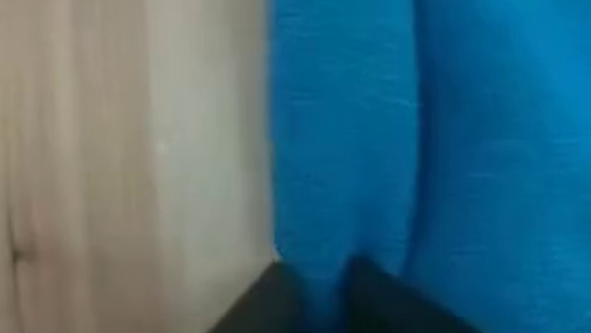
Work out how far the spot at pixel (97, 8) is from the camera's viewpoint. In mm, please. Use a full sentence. Relative to the camera, the spot at pixel (97, 8) sits at a depth of 96 mm.
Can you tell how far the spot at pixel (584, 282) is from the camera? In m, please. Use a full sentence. The estimated depth of the spot at pixel (584, 282) from the camera is 0.108 m.
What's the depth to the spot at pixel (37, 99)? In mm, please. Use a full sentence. In this image, the depth of the spot at pixel (37, 99) is roughly 93 mm.
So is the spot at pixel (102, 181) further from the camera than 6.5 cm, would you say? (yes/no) Yes.
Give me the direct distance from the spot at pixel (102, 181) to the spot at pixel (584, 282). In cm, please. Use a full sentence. The real-world distance between the spot at pixel (102, 181) and the spot at pixel (584, 282) is approximately 8.7 cm.
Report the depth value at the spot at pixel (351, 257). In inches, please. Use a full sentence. The distance from the camera to the spot at pixel (351, 257) is 4.0 in.
